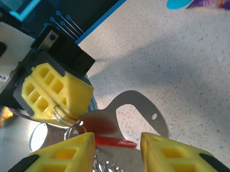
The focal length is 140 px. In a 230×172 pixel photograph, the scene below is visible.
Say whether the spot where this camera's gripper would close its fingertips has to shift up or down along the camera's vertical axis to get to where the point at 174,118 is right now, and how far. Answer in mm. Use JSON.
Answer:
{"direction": "down", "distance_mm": 23}

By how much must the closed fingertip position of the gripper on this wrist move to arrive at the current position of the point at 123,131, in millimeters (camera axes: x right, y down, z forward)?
(16, 62, 215)

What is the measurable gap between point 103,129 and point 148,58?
0.933 feet

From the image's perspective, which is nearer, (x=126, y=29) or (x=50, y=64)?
(x=50, y=64)

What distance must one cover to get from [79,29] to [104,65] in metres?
0.317

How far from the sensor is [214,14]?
315mm

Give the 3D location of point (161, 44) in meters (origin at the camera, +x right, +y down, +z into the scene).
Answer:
(0.118, -0.110, 0.360)

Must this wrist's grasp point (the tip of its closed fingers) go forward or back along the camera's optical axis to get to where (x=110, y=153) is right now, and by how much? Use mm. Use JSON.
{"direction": "forward", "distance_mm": 28}

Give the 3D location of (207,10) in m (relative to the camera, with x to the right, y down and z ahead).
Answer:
(0.218, -0.184, 0.330)

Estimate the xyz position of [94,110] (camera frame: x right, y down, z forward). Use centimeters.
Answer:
(-1.8, 2.1, 12.3)

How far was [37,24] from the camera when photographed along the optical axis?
58.4 centimetres

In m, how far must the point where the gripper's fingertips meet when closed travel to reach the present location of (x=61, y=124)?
0.048

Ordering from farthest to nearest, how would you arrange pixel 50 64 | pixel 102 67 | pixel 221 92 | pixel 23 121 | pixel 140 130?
pixel 23 121
pixel 102 67
pixel 140 130
pixel 221 92
pixel 50 64

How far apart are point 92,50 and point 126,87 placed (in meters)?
0.257

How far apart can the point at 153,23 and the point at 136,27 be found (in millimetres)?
59

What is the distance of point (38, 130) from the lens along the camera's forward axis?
372 millimetres

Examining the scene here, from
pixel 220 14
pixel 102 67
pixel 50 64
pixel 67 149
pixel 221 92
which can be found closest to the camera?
pixel 67 149

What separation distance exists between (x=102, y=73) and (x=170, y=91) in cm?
21.9

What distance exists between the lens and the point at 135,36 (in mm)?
434

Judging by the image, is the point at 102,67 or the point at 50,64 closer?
the point at 50,64

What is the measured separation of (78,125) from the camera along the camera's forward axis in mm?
110

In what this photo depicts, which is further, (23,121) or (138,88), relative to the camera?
(23,121)

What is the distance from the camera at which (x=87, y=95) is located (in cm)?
12.5

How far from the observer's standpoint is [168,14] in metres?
0.399

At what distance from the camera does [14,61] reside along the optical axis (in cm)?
14.3

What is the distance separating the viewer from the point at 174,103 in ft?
0.900

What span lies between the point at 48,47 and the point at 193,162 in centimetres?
16.3
